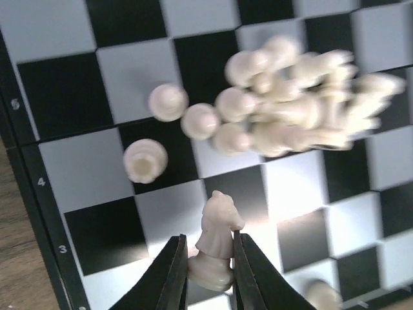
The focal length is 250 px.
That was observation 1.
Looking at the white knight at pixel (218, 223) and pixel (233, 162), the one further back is pixel (233, 162).
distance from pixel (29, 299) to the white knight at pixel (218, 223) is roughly 11.1 centimeters
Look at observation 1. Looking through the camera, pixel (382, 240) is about 14.7 centimeters away.
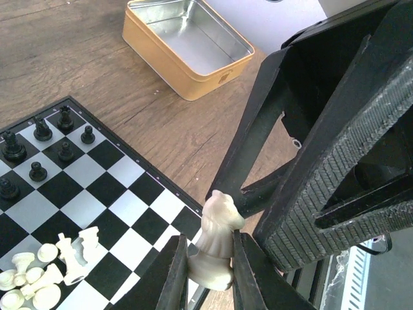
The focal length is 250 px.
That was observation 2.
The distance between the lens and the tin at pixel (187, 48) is 50.2 centimeters.
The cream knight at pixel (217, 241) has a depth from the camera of 8.9 centimeters.
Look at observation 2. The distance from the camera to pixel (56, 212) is 25.0 centimeters.
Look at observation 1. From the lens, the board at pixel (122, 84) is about 10.9 centimeters away.
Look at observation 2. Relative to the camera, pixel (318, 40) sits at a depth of 10.1 centimeters.
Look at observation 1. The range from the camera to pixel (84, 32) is 10.4 centimeters.
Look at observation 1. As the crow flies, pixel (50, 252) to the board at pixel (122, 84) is 8.1 centimeters.
